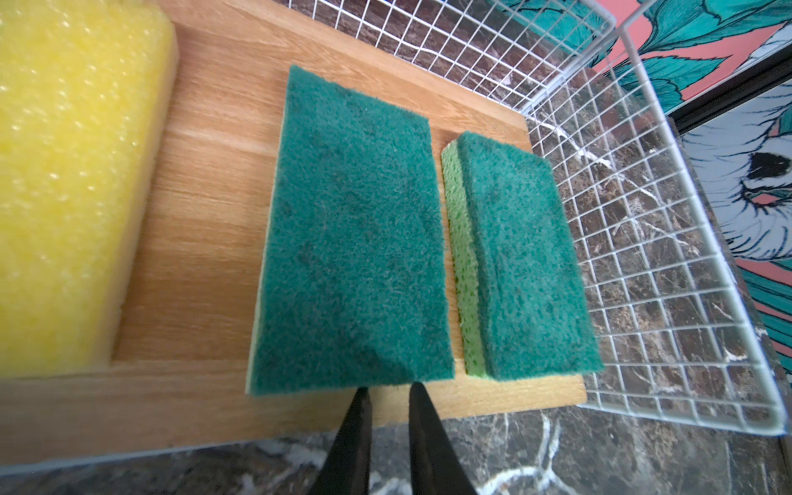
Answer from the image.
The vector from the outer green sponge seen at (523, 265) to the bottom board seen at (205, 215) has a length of 139mm.
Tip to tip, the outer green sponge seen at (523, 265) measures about 114mm.
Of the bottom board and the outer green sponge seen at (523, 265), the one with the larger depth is the outer green sponge.
